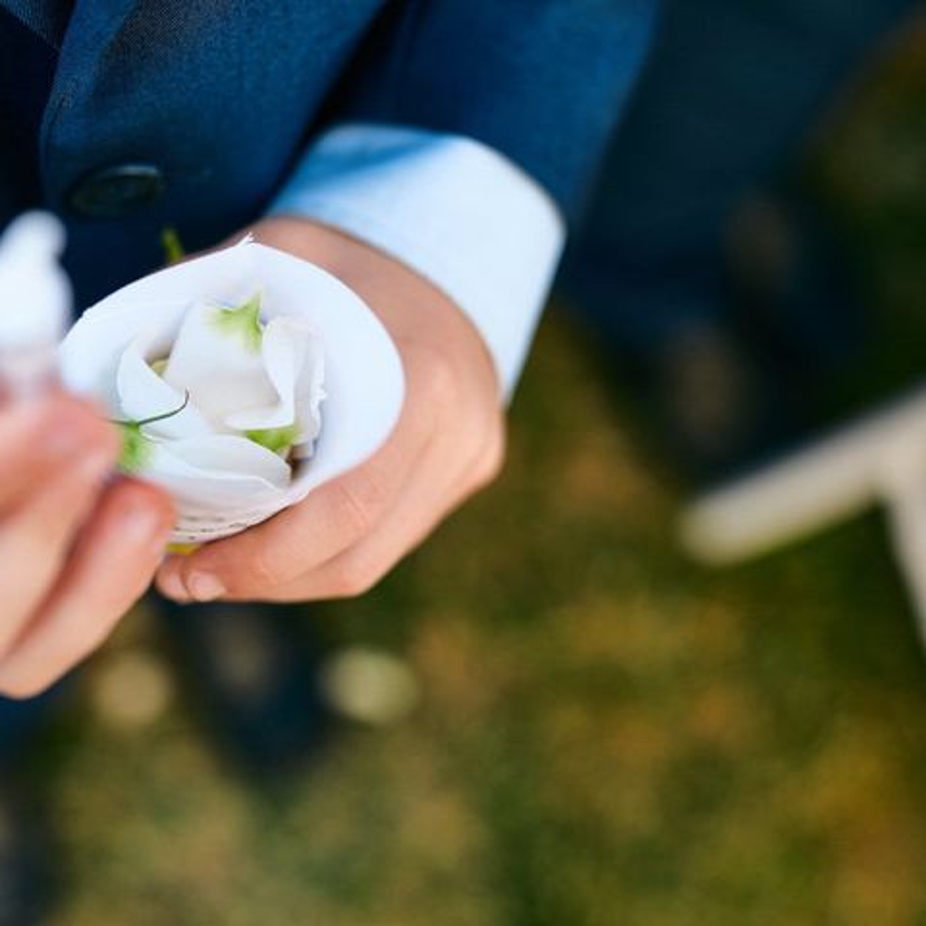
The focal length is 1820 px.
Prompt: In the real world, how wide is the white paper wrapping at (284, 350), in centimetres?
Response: 7.5

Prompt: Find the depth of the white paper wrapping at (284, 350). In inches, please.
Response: 15.6

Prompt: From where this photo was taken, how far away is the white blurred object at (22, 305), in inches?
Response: 12.1

